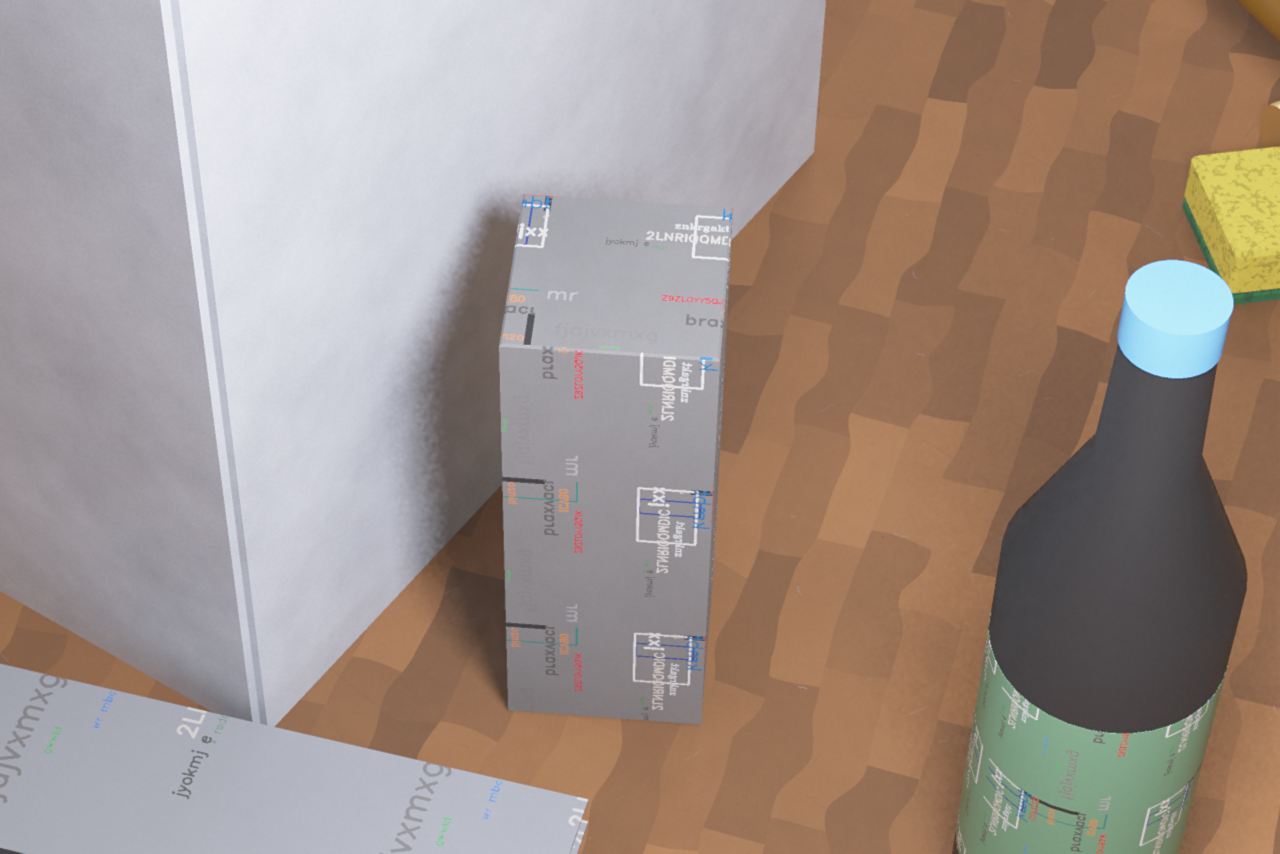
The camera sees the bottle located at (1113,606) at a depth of 0.886 metres.
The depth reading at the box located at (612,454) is 1.001 metres.
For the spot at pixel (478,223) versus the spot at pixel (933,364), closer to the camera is the spot at pixel (478,223).
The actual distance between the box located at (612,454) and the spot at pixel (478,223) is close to 0.119 metres.
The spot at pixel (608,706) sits 1.101 metres from the camera.
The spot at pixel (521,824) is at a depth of 1.056 metres.
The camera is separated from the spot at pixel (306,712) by 1.107 metres.
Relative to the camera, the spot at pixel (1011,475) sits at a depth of 1.194 metres.
